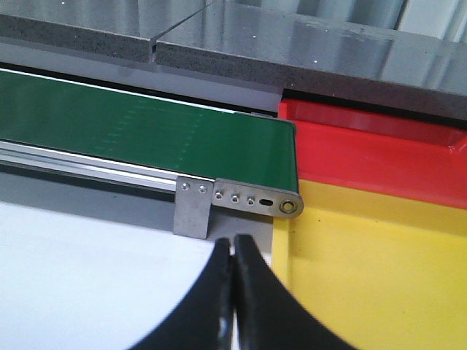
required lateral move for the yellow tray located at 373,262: Right
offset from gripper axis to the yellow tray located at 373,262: Right by 13.5 centimetres, then down by 14.1 centimetres
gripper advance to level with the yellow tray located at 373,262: 20.1 centimetres
